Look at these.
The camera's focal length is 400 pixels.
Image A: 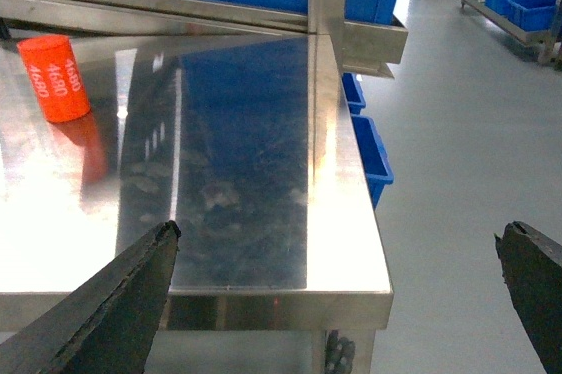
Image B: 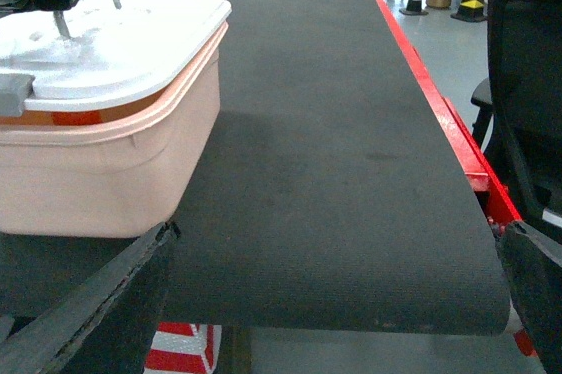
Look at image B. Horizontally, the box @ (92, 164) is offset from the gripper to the left.
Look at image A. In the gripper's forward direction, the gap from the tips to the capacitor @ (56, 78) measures thirty-one centimetres.
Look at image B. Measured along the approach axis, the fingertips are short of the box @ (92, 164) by eighteen centimetres.
